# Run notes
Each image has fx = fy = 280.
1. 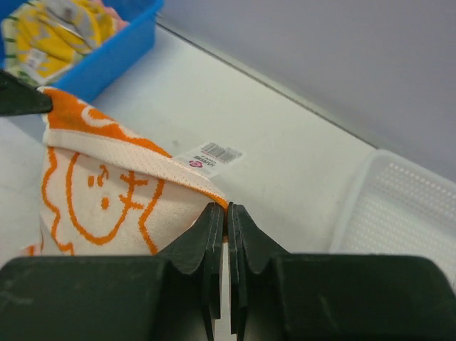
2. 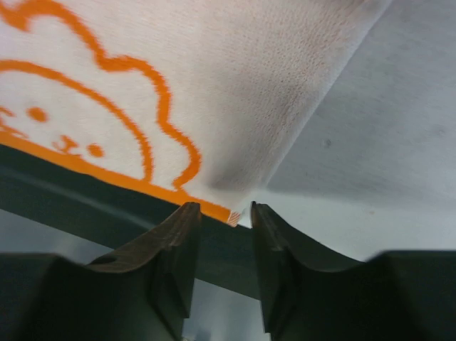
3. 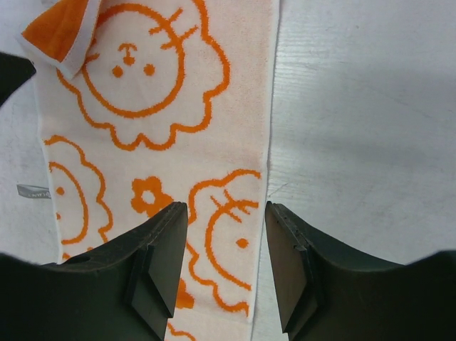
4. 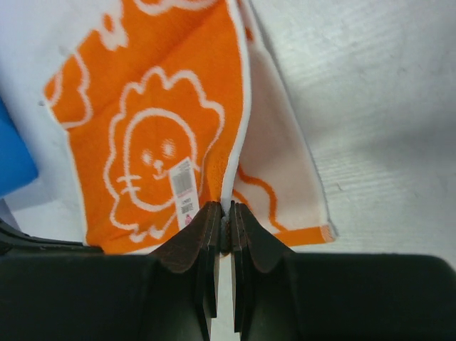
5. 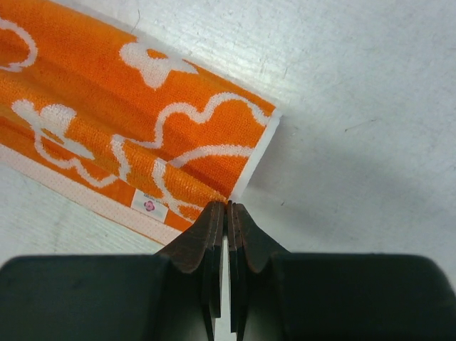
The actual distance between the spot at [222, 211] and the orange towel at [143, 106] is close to ten centimetres.
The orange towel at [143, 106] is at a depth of nineteen centimetres.
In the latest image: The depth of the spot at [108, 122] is eighteen centimetres.
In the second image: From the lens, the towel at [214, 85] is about twelve centimetres away.
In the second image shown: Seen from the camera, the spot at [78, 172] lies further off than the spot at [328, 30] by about eleven centimetres.
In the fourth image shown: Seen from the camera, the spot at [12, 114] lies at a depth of forty-seven centimetres.
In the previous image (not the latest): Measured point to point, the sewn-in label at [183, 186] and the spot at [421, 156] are seventeen centimetres apart.
